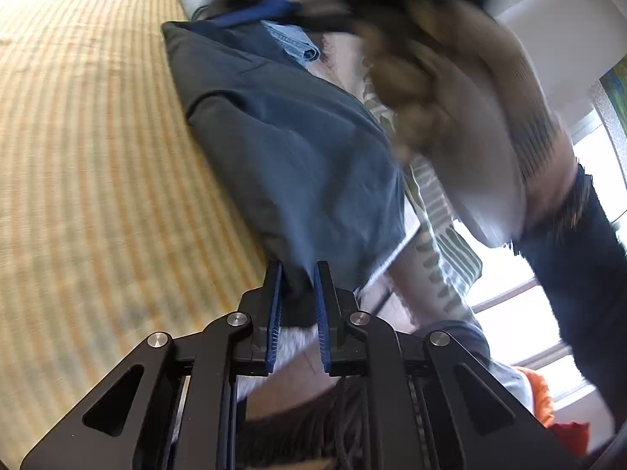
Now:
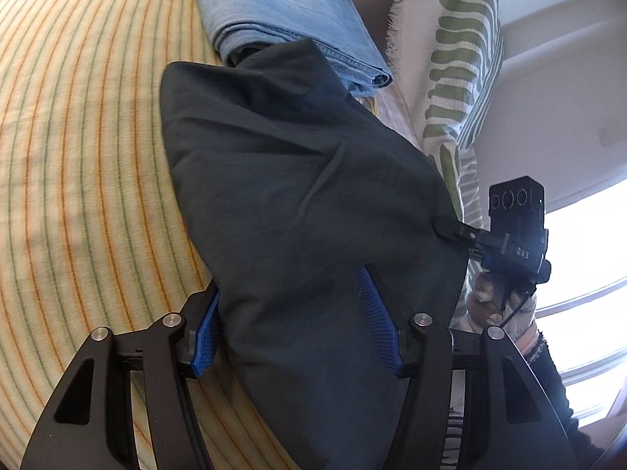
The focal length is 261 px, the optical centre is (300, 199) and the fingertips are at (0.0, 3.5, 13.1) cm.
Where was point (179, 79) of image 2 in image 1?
[174, 27]
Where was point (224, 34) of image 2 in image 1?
[199, 11]
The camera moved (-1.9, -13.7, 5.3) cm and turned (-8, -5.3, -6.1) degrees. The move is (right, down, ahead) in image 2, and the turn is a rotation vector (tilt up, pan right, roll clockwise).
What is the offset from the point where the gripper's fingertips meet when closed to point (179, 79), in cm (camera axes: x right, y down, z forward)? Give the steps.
Match in image 1: (174, 27)
Lens distortion: too large to triangulate
Estimated depth ≈ 11.3 cm
Right of the camera ≈ -6.2 cm
Down from the camera ≈ -6.2 cm
From the fingertips = (right, down, depth) − fingertips = (-6.2, -6.2, 11.3) − (0.0, 3.5, 13.1) = (-6.2, -9.7, -1.8) cm
Between the fingers? no
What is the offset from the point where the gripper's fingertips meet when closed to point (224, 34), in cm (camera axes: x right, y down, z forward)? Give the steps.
Match in image 1: (199, 11)
Lens distortion: too large to triangulate
Estimated depth ≈ 13.8 cm
Right of the camera ≈ -4.9 cm
Down from the camera ≈ -10.6 cm
From the fingertips = (right, down, depth) − fingertips = (-4.9, -10.6, 13.8) − (0.0, 3.5, 13.1) = (-4.9, -14.1, 0.7) cm
Between the fingers? no
